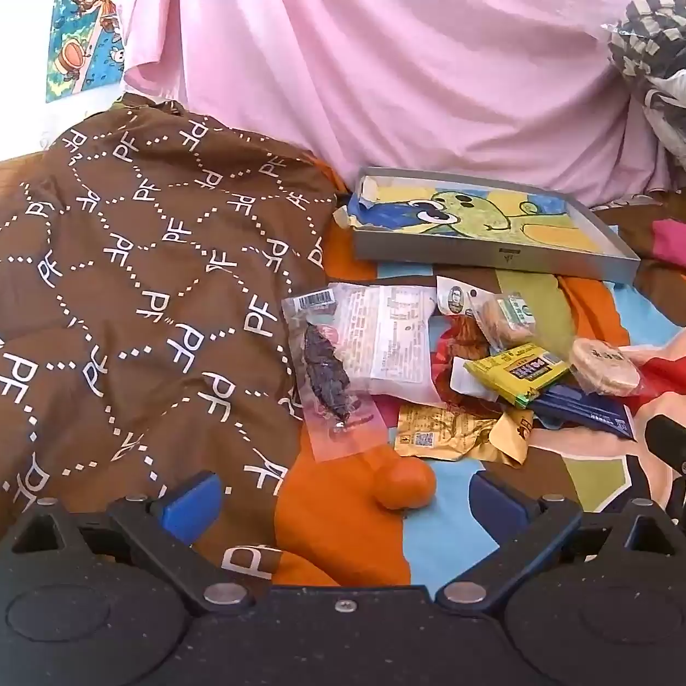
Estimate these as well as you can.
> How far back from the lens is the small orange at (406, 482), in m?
About 0.226 metres from the camera.
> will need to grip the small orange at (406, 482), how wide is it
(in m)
Probably around 0.036 metres.
